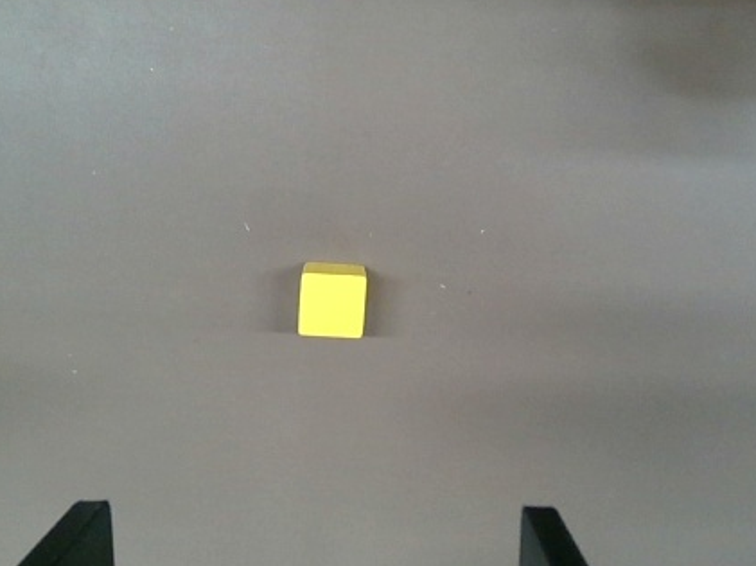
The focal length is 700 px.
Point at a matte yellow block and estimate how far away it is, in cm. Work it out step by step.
Position in the image: (334, 290)
Endpoints: (300, 300), (365, 300)
Size in pixels = 365 - 300 = 65 px
Real size ≈ 4.9 cm
Distance from the camera = focal length × real size / size in pixels = 700 × 4.9 / 65 = 52.8 cm
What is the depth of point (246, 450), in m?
0.61
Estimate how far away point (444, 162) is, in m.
0.56
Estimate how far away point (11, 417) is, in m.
0.60
